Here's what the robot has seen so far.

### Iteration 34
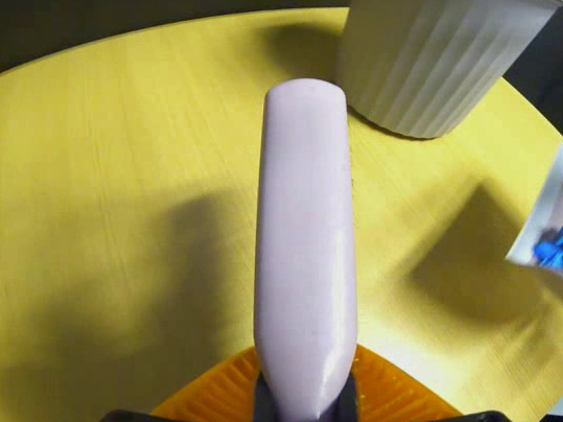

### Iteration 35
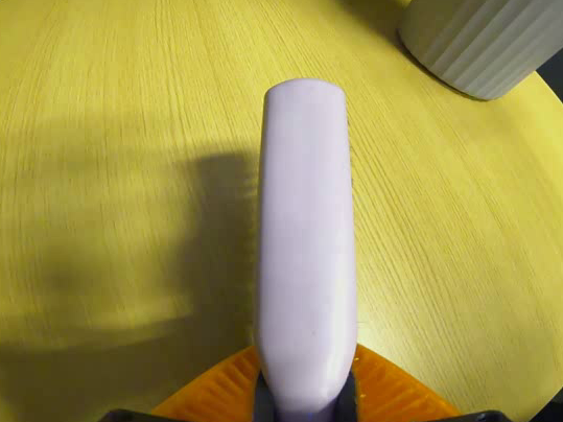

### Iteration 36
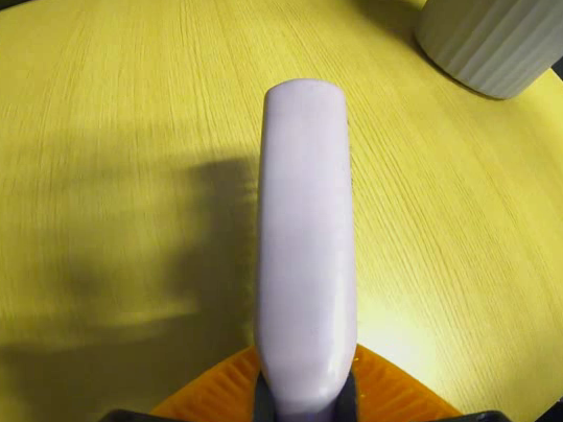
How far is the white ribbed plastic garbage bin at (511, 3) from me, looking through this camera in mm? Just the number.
205
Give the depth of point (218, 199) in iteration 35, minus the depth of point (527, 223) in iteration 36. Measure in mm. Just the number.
-49
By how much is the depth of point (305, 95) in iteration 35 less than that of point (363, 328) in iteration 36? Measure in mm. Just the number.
61
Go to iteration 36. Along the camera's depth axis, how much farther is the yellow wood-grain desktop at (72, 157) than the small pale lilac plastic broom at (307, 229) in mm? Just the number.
96
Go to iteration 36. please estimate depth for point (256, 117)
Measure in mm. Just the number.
262
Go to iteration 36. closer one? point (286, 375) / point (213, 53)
point (286, 375)
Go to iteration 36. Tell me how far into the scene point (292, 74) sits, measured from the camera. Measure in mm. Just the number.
290
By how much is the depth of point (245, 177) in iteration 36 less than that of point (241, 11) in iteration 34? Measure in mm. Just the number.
175
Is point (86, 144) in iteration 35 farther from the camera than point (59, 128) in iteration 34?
Nope.
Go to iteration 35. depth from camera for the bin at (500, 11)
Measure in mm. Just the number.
213
